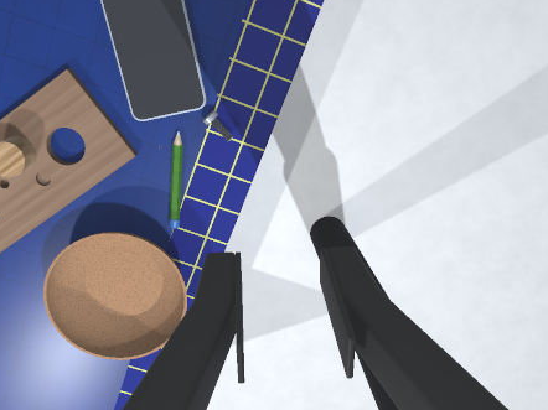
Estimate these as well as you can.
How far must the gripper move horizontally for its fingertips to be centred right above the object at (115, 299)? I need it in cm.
22.2 centimetres

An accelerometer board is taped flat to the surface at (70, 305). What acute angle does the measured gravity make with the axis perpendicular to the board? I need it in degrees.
47°

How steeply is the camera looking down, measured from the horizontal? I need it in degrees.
70°

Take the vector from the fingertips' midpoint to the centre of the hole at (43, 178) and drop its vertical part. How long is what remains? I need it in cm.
21.0 centimetres

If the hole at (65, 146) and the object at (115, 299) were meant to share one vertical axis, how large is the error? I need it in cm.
15.5 centimetres

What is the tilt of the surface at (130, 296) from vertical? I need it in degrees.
90°

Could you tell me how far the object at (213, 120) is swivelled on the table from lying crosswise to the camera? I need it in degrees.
49°

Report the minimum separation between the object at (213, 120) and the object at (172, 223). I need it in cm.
2.6 centimetres

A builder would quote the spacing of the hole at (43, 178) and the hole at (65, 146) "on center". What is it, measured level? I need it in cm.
4.1 centimetres

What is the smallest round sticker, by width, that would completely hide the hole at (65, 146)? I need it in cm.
3.7 centimetres

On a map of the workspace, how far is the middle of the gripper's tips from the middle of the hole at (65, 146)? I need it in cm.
17.8 centimetres

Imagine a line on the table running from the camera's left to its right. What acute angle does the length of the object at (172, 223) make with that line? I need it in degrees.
84°

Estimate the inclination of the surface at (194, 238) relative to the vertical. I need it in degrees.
90°

